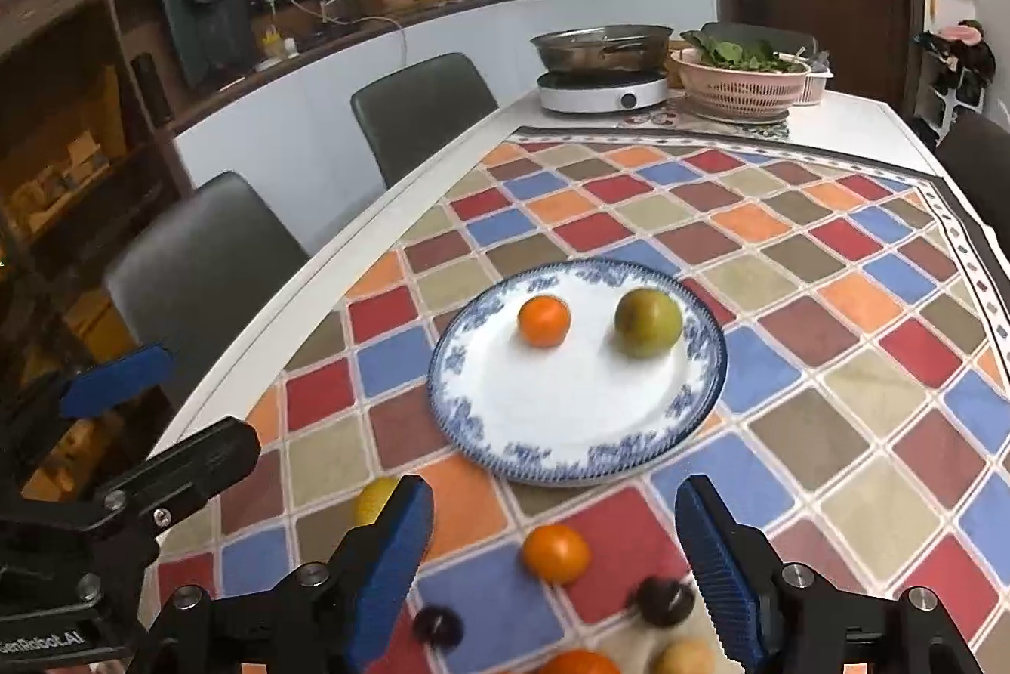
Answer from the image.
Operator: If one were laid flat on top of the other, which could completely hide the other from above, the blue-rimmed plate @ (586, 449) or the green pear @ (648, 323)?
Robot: the blue-rimmed plate
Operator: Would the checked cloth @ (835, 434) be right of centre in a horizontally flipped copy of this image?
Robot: no
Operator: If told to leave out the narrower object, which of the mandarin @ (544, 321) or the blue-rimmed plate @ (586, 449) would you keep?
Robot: the blue-rimmed plate
